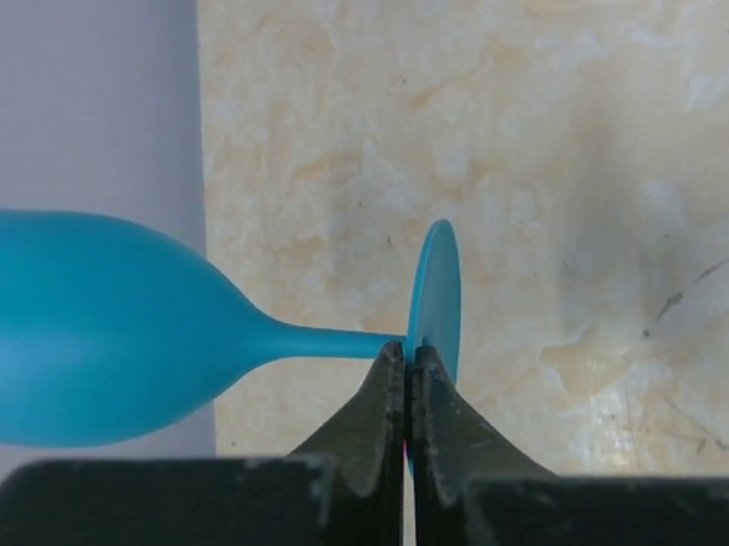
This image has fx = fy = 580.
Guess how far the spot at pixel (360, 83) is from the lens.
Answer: 14.1 in
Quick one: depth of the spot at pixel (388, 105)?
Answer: 13.4 in
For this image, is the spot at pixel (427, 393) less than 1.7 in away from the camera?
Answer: no
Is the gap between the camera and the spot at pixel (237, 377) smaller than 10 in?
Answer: yes
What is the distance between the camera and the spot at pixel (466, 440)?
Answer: 3.3 in
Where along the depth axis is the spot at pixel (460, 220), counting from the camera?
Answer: 11.8 in
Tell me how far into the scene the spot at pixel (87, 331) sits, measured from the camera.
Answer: 6.2 in
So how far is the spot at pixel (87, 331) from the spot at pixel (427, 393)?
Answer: 3.9 in
